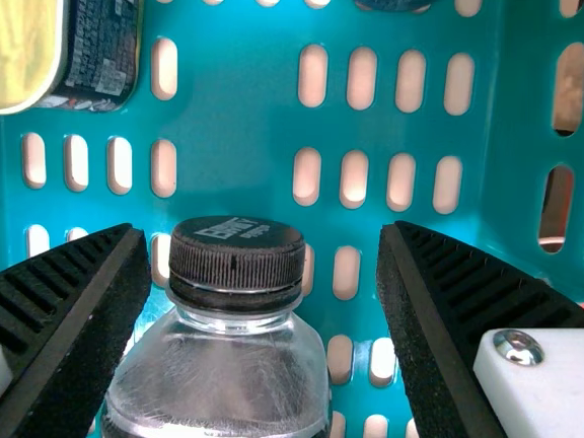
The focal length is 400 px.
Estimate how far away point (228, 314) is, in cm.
10.4
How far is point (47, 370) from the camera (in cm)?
6.8
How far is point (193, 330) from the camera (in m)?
0.11
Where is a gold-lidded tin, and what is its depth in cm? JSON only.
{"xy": [54, 27], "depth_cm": 10.1}
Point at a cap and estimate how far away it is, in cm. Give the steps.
Location: (239, 265)
Edge pixels: (169, 258), (302, 270)
Size in the image = sqrt((302 - 169)^2 + (270 - 258)^2) = 134 px
Actual size ≈ 3.7 cm
Depth = focal length * actual size / size in the image = 400 * 3.7 / 134 = 11.0 cm
